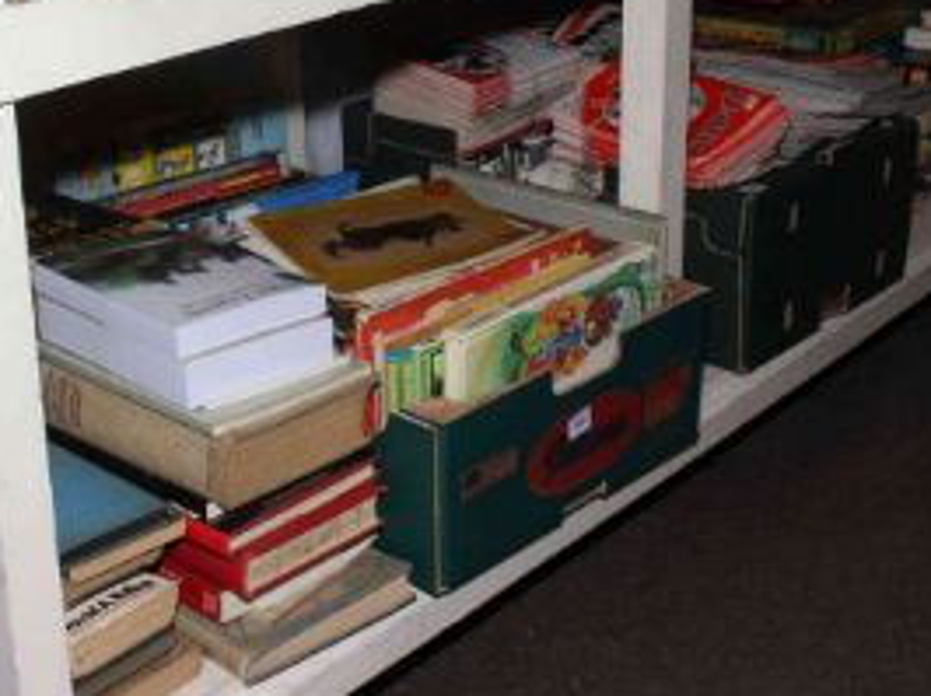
Question: For this image, determine the depth of the white book cover seen at [197, 368]. A rough figure will do.
Answer: 1.8m

Question: Estimate the camera's range to the point at [29, 557]. A rough figure will do.
Answer: 1.7m

Question: Tell me the distance from the camera to the point at [299, 445]. A rough figure will do.
Answer: 1.8m

Question: Tell me how far into the scene the point at [145, 113] sits, measured from the camera. A rough figure will do.
Answer: 2.3m

